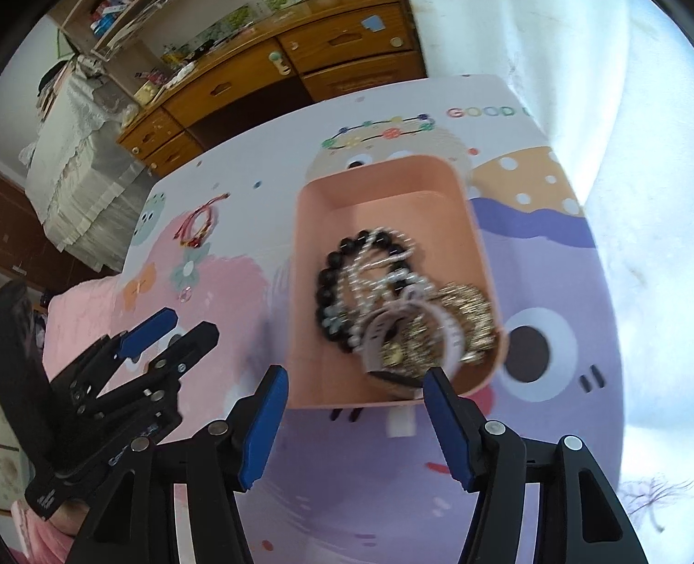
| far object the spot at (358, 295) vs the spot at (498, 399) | The spot at (358, 295). |
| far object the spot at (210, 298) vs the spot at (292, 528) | The spot at (210, 298). |
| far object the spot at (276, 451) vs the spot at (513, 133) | The spot at (513, 133). |
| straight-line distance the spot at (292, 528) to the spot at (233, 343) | 18.4 centimetres. |
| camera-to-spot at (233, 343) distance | 25.6 centimetres. |
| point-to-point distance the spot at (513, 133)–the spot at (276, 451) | 39.0 centimetres. |
